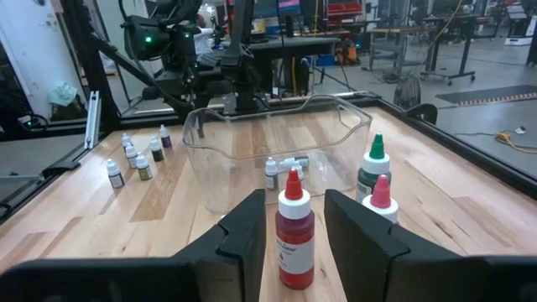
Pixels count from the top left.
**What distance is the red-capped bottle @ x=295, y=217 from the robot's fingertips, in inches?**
approximately 4.7 inches

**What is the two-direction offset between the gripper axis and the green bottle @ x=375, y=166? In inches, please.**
right by 3.9 inches, down by 2.3 inches

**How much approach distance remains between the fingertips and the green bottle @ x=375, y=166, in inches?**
approximately 6.5 inches

